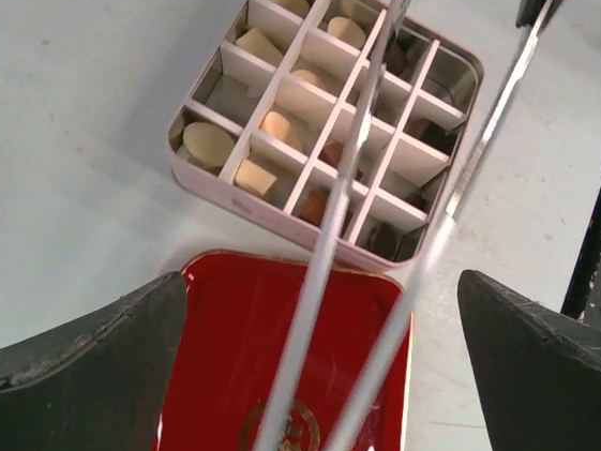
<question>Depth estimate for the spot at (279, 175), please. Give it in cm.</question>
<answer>32.5 centimeters</answer>
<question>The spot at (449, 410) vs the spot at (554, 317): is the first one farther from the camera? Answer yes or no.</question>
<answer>Yes</answer>
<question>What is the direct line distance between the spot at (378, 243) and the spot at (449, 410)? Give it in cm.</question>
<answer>13.7 centimeters</answer>
